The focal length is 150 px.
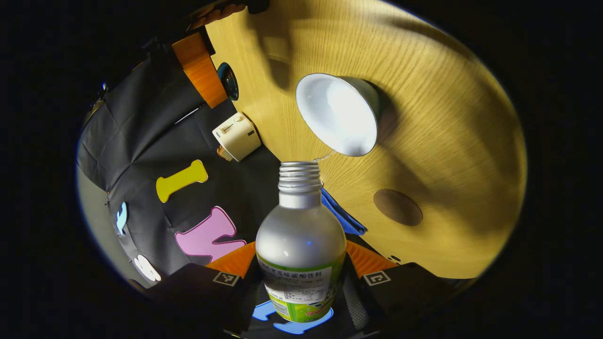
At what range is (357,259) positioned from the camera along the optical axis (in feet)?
0.288

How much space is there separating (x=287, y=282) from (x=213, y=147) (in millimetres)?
670

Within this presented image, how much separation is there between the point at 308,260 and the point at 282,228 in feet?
0.085

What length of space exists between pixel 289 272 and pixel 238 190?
0.539 metres

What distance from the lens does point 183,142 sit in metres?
0.512

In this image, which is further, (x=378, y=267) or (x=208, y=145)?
(x=208, y=145)

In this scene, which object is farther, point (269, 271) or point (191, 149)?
point (191, 149)

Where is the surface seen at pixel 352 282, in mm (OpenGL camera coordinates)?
(32, -76, -65)

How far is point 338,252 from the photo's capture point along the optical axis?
80 mm

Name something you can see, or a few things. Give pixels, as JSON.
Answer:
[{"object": "water bottle", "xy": [300, 244]}, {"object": "white teacup", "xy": [338, 113]}, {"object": "round brown coaster", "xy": [398, 207]}, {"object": "wooden table", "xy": [447, 141]}, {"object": "lid", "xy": [230, 80]}]

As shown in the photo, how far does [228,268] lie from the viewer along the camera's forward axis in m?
0.074

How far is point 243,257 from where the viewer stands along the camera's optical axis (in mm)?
91

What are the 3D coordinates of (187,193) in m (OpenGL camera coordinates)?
(-0.479, -0.097, -0.497)

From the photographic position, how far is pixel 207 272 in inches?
2.36

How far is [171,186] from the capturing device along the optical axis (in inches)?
18.20

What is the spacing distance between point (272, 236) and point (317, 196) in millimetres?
38

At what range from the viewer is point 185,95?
1.574 feet
